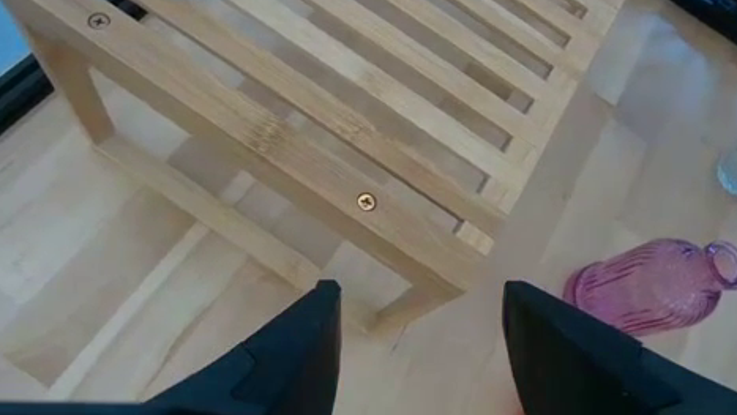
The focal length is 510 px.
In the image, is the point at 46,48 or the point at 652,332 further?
the point at 652,332

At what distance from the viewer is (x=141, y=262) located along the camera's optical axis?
0.351m

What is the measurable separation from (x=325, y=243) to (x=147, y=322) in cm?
13.3

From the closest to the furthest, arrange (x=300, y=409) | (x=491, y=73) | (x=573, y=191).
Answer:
1. (x=300, y=409)
2. (x=491, y=73)
3. (x=573, y=191)

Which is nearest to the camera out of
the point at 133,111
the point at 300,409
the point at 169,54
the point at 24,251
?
the point at 300,409

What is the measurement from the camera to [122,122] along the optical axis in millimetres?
385

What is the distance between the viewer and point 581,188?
0.454 m

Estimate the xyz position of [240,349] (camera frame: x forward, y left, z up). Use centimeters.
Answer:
(7.2, 1.8, -2.0)

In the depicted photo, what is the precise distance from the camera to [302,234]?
0.383 meters

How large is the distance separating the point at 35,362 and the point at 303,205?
0.218 metres

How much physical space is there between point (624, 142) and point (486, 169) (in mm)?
315

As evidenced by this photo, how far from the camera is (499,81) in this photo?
27.0 cm

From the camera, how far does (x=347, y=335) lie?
0.363 m

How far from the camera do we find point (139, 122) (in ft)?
1.272

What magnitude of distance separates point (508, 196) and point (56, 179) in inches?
12.24

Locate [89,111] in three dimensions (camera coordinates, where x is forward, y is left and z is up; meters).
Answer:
(0.333, 0.182, 0.063)

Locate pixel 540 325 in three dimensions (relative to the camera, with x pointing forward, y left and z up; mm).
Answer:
(85, -29, -20)

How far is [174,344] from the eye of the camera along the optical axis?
0.337m

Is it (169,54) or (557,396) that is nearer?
(557,396)

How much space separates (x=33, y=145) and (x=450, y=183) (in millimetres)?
308

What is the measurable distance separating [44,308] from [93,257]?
0.042m

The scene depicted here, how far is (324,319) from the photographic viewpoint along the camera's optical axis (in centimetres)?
8.4
